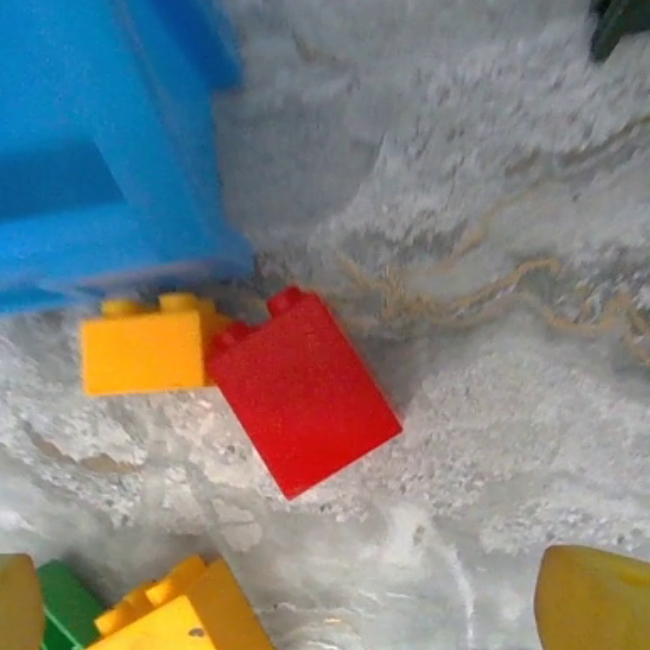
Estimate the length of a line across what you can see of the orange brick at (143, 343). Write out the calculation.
True span: about 3.3 cm
Edges: (81, 347), (213, 340)
Span in pixels = sqrt((213 - 81)^2 + (347 - 340)^2) = 132 px
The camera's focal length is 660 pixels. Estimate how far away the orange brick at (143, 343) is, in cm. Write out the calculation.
Depth = focal length * true span / span in pixels = 660 * 3.3 / 132 = 16.5 cm
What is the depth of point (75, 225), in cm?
13.9
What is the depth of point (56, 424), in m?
0.199
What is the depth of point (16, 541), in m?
0.200
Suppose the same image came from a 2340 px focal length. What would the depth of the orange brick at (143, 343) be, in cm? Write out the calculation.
Depth = focal length * true span / span in pixels = 2340 * 3.3 / 132 = 58.5 cm
